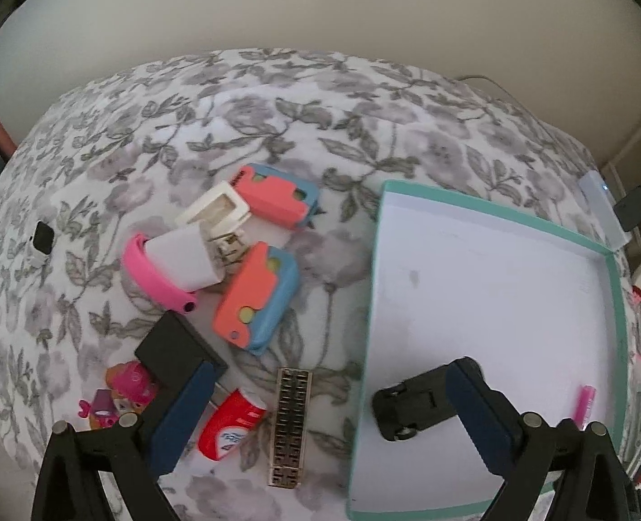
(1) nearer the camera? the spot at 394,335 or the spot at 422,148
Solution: For the spot at 394,335 versus the spot at 422,148, closer to the camera is the spot at 394,335.
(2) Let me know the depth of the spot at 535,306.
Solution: By my estimate, the spot at 535,306 is 7.3 in from the camera.
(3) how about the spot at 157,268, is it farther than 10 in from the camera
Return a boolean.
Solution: False
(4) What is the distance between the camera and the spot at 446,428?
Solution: Seen from the camera, the spot at 446,428 lies at a depth of 5.9 in.
